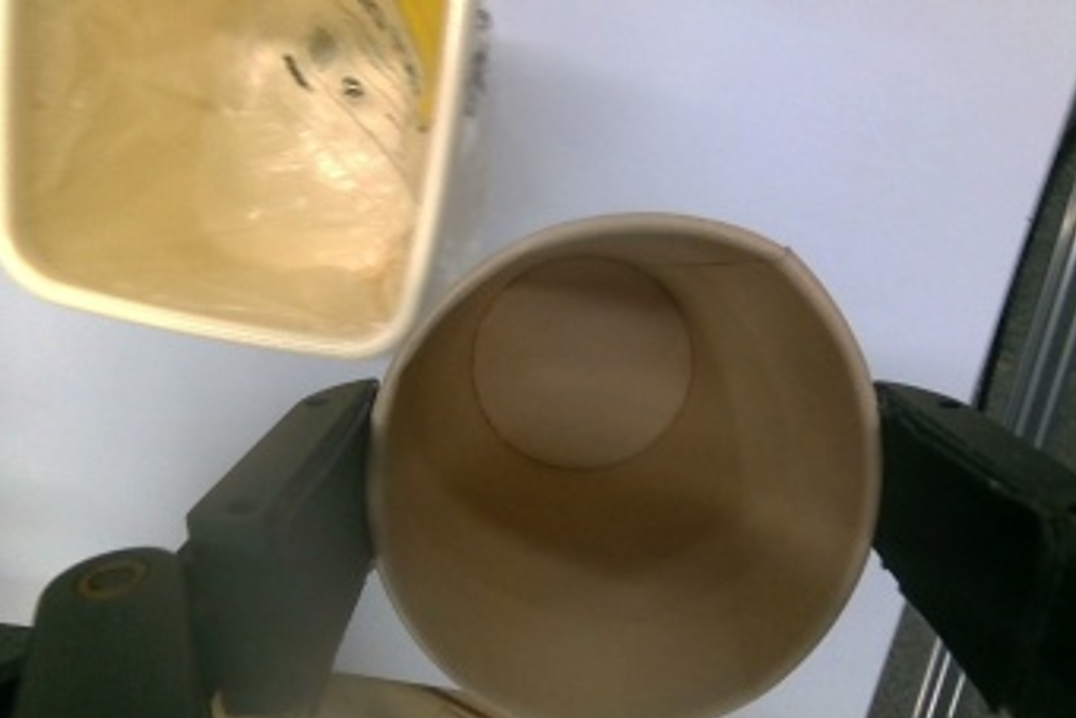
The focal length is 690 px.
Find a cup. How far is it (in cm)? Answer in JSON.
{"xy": [580, 362], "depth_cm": 16.8}
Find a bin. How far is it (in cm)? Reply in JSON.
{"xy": [33, 276], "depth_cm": 24.7}
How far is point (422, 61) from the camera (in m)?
0.310
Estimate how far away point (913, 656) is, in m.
1.202
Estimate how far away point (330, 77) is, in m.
0.362
